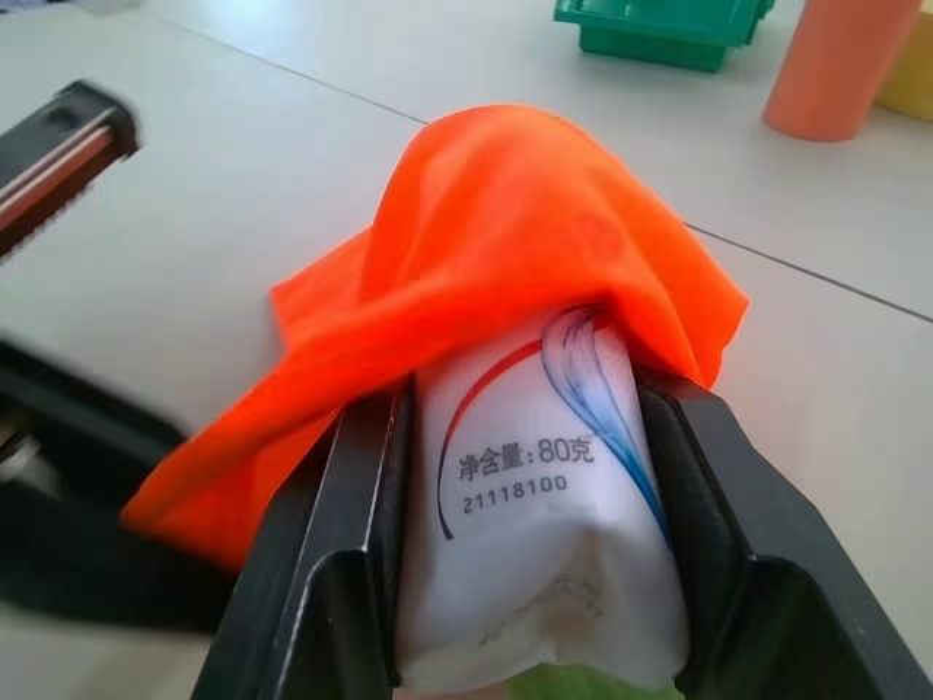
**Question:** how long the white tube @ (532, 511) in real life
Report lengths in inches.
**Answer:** Roughly 1.7 in.

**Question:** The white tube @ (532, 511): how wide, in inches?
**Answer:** Roughly 1.1 in.

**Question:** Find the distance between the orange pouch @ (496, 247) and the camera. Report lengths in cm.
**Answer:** Roughly 8.0 cm.

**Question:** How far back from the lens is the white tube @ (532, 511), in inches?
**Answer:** Roughly 2.3 in.

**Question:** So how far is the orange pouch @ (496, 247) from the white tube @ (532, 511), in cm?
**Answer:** Roughly 3.7 cm.

